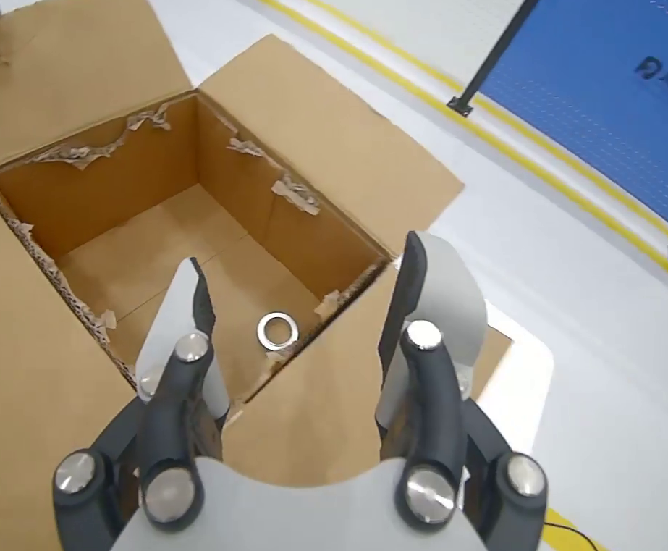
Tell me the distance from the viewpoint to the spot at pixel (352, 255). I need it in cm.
Roughly 38.0 cm.
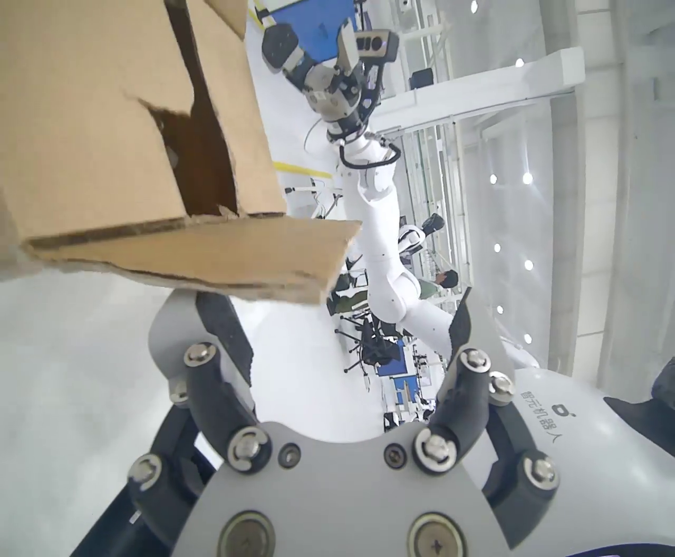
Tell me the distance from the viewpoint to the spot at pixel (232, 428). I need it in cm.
Roughly 6.4 cm.
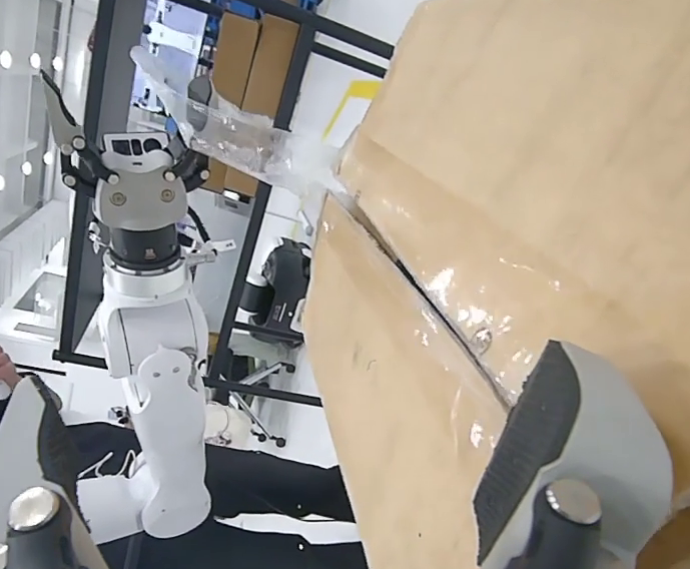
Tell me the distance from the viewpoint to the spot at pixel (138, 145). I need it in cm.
Roughly 40.2 cm.
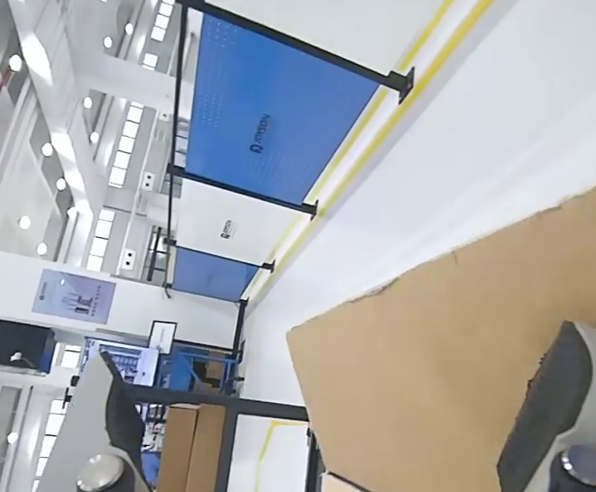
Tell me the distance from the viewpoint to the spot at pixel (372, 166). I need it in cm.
Roughly 262.6 cm.
